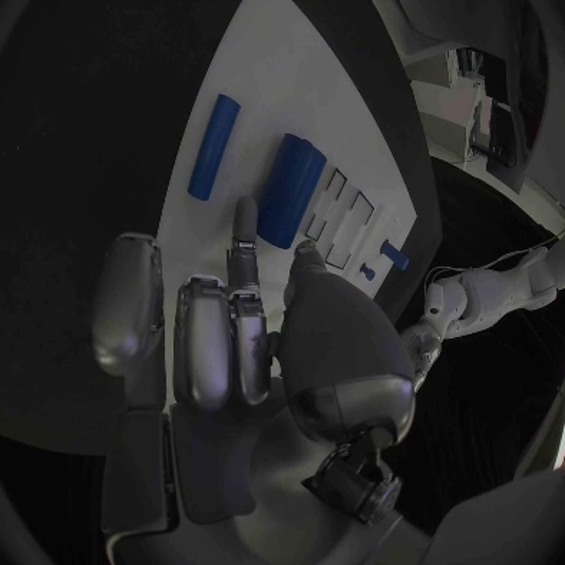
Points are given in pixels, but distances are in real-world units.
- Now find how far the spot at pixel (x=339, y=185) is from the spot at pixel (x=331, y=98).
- 6.2 cm
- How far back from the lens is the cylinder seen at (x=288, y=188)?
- 11.8 cm
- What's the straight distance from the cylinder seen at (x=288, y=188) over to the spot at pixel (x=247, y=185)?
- 3.2 cm
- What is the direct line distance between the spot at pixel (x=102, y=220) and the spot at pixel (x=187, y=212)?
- 5.9 cm
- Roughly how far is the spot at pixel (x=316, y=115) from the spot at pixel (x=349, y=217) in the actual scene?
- 8.4 cm
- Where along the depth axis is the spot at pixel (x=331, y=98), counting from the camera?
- 12.7 cm
